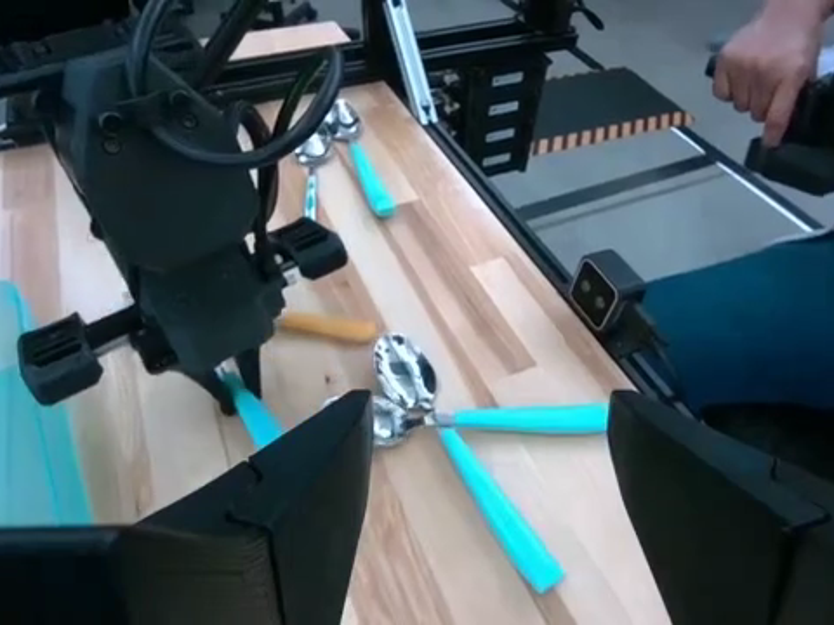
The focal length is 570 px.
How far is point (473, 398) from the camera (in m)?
0.390
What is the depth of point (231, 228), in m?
0.248
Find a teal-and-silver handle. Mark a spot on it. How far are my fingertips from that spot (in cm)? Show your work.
Where the fingertips would meet: at (492, 416), depth: about 11.0 cm
Teal-and-silver handle: at (532, 558), depth: about 31.1 cm
Forward = object depth - fingertip depth = 31.1 - 11.0 = 20.1 cm
Right of the fingertips: about 4.1 cm
Down from the fingertips: about 11.4 cm
Straight-line distance = sqrt(forward^2 + right^2 + down^2) = sqrt(20.1^2 + 4.1^2 + 11.4^2) = 23.5 cm
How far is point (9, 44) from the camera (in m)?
0.221
